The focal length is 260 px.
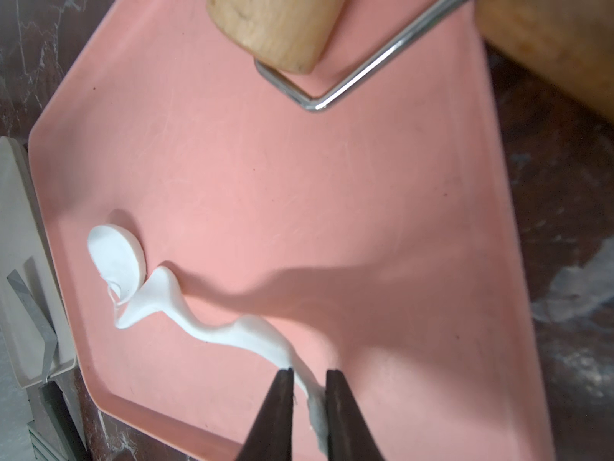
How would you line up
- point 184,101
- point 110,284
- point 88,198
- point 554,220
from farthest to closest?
point 88,198 → point 110,284 → point 184,101 → point 554,220

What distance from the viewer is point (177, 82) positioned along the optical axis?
15.0cm

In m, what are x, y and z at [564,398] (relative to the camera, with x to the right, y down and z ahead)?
(0.082, 0.050, 0.081)

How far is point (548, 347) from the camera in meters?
0.082

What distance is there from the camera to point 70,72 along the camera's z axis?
191 mm

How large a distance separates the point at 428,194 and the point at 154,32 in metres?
0.176

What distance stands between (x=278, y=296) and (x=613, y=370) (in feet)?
0.391

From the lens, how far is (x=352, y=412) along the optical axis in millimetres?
71

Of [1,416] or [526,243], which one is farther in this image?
[1,416]

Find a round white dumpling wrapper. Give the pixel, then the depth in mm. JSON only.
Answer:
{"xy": [117, 259], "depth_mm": 196}

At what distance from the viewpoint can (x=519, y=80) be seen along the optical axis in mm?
77

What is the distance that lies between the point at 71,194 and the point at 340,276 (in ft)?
0.933

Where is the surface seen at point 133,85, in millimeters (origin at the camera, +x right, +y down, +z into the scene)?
(-116, -90, 174)

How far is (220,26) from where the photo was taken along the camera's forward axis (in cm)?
8.0

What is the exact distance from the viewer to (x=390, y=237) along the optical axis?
0.100 meters

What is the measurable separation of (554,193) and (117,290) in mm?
264

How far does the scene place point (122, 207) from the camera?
0.669ft

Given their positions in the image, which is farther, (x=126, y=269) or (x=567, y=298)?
(x=126, y=269)
